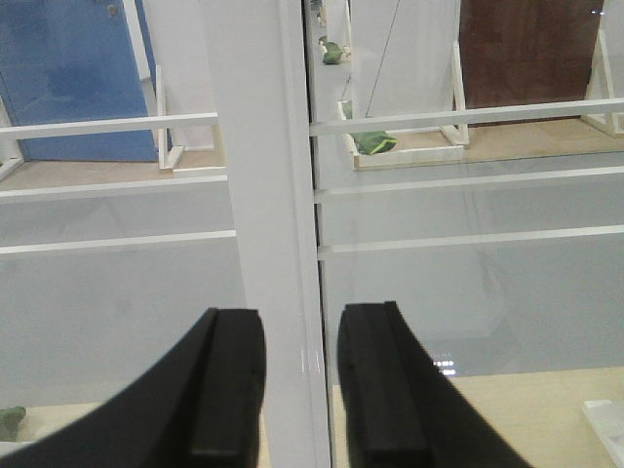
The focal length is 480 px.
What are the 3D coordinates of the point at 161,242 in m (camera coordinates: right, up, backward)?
(-0.152, -0.032, -0.523)

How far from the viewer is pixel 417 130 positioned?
41.5 centimetres

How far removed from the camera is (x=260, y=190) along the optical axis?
0.424m

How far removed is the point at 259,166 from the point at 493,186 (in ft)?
0.684

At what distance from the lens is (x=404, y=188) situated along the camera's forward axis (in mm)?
456

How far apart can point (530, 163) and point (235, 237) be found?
27.9 centimetres

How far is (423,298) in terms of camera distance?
19.61 inches

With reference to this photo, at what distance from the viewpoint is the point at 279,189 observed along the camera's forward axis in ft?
1.394

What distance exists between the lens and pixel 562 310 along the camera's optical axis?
1.666 ft

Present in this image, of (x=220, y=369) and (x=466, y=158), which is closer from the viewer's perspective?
(x=220, y=369)

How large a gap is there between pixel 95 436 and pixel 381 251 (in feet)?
1.366

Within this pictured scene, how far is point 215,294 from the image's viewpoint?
517 mm

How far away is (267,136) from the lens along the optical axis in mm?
402

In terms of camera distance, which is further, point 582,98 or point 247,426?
point 582,98

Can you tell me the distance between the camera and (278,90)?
387mm

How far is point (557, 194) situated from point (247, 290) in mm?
300

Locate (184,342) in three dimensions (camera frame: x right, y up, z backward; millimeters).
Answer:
(-23, -26, -96)

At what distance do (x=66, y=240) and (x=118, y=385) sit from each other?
0.200m

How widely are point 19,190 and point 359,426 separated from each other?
1.549 ft

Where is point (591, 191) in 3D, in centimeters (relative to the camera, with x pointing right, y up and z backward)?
(25.8, 1.9, -43.1)
